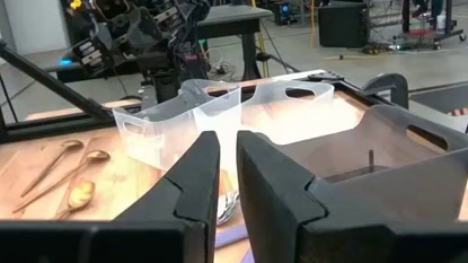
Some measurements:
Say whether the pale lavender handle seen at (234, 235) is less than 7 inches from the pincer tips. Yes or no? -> No
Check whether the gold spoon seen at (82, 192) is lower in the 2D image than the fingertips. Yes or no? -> Yes
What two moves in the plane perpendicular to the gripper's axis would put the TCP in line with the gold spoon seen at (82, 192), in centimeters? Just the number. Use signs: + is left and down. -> [16.0, 24.8]
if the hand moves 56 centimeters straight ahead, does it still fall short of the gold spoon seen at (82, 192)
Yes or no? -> No
